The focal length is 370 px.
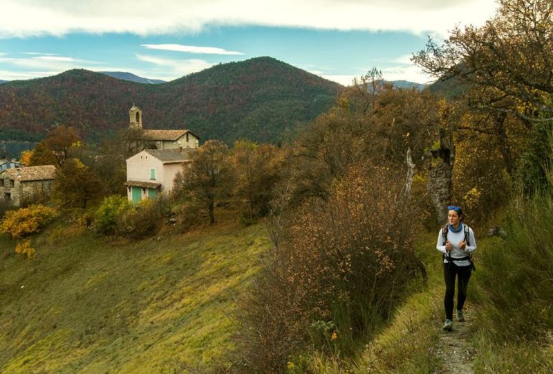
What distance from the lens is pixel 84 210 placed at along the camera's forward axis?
39.1 m

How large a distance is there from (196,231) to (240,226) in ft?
13.6

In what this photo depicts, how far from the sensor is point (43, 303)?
2461cm

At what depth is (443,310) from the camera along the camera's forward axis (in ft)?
19.7

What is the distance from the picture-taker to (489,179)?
11.2 meters

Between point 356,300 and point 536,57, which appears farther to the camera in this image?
point 536,57

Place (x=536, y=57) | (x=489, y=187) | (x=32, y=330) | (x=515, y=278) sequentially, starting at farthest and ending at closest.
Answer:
(x=32, y=330) > (x=489, y=187) > (x=536, y=57) > (x=515, y=278)

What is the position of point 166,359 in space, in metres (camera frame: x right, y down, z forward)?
(-3.40, 5.35, 11.62)

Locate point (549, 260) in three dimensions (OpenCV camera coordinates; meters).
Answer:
(3.21, 0.87, 4.41)

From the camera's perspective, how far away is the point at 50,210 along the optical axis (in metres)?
41.2

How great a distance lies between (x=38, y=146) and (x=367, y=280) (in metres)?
72.1

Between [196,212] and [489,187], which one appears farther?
[196,212]

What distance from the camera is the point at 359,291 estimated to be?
730 centimetres

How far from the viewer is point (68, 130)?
226 ft

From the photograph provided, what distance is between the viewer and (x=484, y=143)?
1205 centimetres

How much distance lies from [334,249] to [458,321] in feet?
7.97

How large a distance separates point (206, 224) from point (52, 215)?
66.5ft

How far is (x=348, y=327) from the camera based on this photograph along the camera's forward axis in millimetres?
6684

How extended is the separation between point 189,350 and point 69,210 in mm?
34032

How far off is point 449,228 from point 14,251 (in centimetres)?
4265

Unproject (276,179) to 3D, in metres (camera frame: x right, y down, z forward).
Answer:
(-0.03, -0.65, 30.59)

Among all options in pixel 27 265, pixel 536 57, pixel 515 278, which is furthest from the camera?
pixel 27 265

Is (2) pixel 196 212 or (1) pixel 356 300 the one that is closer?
(1) pixel 356 300
